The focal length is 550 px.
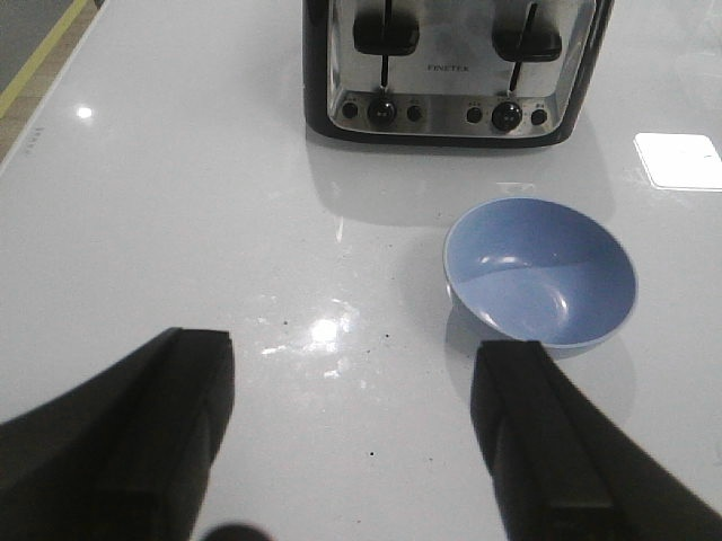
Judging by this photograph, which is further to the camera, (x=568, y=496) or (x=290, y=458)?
(x=290, y=458)

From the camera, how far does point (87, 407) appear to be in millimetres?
82

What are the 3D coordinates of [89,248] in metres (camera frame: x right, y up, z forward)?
(-0.227, -0.003, 0.465)

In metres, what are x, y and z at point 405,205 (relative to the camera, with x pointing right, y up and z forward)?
(0.040, 0.036, 0.503)

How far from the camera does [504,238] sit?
44.5cm

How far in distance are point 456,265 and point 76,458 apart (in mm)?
366

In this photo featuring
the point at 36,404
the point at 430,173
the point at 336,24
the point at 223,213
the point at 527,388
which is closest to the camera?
the point at 527,388

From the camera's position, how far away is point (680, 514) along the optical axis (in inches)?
2.70

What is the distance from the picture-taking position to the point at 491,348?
0.357 feet

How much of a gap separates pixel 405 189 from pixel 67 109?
36.6cm

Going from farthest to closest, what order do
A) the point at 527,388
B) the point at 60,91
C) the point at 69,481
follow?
1. the point at 60,91
2. the point at 527,388
3. the point at 69,481

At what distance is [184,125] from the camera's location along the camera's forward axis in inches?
22.48

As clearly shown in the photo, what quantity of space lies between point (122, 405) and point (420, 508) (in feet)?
0.975

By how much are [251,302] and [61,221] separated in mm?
192

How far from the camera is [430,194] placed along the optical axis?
0.512 meters

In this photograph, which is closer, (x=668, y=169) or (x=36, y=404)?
(x=36, y=404)

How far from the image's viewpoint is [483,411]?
10.5 centimetres

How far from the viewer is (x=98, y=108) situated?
586mm

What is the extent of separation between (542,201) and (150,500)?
40.0 centimetres

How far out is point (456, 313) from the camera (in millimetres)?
430

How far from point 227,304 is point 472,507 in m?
0.225

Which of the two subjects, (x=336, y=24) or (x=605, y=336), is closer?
(x=605, y=336)

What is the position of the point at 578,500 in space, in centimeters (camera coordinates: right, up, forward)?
(2.8, -3.3, 7.3)
